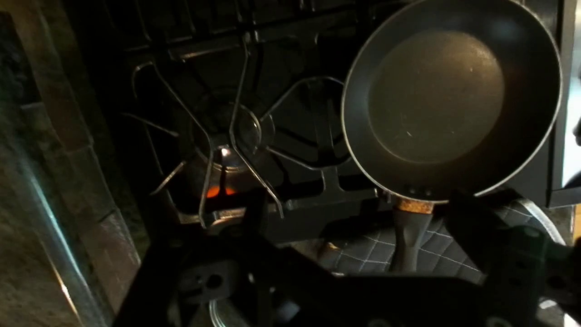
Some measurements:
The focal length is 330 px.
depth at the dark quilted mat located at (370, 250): 44.4 cm
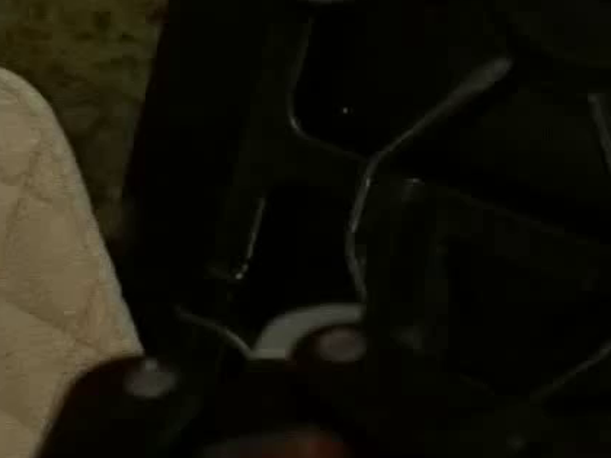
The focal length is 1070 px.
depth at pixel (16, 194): 48.6 cm
